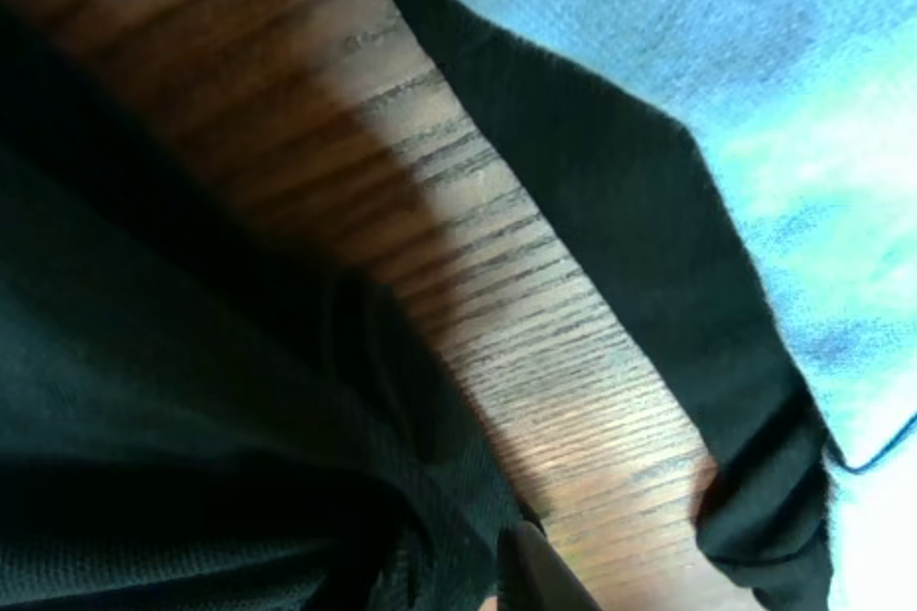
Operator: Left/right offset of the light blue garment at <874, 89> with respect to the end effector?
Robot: 4 centimeters to the right
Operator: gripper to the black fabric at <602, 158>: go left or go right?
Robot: right
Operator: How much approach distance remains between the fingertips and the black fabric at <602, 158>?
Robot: 1 centimeter
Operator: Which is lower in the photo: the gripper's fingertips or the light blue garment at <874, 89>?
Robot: the gripper's fingertips
